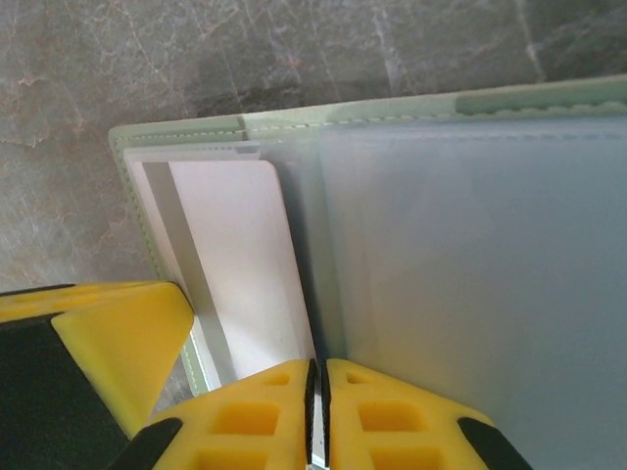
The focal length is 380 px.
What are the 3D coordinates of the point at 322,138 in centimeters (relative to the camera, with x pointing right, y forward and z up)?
(0.1, 7.3, 1.8)

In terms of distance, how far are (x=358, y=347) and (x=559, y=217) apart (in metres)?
0.050

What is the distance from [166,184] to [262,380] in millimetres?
58

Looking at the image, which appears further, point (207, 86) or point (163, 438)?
point (207, 86)

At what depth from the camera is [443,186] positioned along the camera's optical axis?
62 millimetres

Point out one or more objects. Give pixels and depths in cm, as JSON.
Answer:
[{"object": "plain white card", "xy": [240, 255], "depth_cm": 9.5}]

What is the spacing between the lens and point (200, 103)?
95mm

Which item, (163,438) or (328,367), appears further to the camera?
(328,367)

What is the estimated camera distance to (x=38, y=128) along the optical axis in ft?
0.493

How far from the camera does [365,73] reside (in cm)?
6.9

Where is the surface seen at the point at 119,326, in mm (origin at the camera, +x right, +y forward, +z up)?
(-48, 93, -23)

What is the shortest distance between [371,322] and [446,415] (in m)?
0.023

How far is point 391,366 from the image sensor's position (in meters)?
0.083

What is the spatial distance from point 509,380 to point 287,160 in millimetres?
59

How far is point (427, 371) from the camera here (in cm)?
7.7

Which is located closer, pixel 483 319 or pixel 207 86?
pixel 483 319

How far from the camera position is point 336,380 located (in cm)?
7.7

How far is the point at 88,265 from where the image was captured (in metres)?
0.172
